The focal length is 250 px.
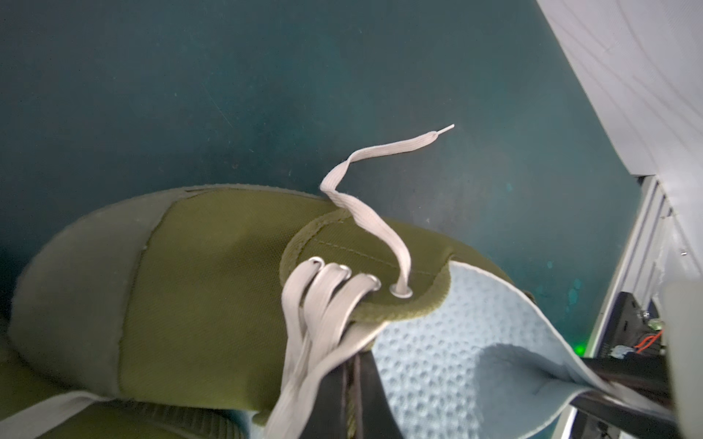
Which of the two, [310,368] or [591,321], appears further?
[591,321]

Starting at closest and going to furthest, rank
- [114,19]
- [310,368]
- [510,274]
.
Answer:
[310,368] → [114,19] → [510,274]

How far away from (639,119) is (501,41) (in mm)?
280

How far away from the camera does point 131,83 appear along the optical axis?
0.464 ft

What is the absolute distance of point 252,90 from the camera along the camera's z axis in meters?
0.167

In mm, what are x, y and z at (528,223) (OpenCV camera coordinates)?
(199, 11, 271)

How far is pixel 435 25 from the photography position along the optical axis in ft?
0.776

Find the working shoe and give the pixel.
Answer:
(212, 273)

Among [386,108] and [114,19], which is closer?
[114,19]

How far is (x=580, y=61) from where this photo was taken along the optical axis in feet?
1.178

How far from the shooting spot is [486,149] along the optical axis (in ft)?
0.826

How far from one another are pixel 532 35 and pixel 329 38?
27.2 cm

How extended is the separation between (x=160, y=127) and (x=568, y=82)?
0.454m

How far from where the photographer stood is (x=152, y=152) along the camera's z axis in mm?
144

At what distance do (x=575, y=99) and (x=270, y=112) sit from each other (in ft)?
1.301

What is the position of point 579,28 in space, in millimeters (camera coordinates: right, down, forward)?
(318, -237, 337)

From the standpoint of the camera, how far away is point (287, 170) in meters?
0.173

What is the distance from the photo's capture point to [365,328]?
3.16 inches
